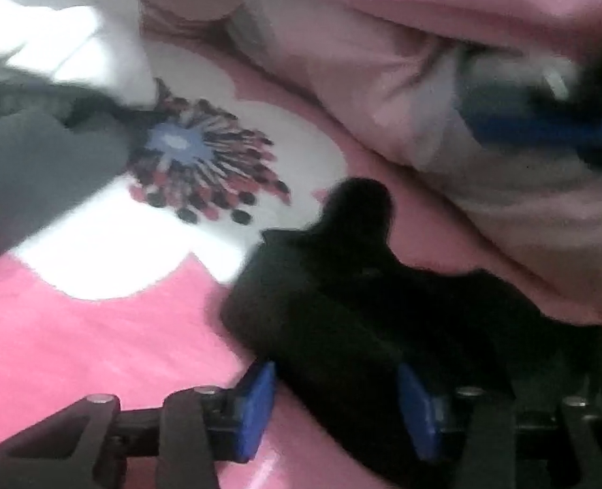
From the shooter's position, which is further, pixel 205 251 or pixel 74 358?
pixel 205 251

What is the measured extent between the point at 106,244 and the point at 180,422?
0.350ft

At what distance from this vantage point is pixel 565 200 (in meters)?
0.266

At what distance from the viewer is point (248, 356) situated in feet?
0.558

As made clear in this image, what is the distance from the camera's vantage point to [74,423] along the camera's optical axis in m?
0.085

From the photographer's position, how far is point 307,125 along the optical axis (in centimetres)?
35.3

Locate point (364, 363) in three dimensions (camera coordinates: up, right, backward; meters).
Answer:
(-0.037, 0.020, -0.150)

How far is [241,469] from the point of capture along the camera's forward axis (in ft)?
0.434

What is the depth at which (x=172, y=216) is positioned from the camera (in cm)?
21.0

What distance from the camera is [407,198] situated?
342mm

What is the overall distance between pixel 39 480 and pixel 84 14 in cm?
20.5

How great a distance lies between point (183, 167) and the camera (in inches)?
9.60

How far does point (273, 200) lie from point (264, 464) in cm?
15.2

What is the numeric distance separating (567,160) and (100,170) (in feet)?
0.802

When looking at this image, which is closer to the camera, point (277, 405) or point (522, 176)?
point (277, 405)

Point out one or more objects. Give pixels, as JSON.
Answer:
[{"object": "black garment", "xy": [363, 304]}]

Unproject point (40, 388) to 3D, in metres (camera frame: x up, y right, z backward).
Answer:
(-0.040, -0.074, -0.118)

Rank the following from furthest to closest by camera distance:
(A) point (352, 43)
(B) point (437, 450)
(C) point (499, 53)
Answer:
(A) point (352, 43) → (C) point (499, 53) → (B) point (437, 450)
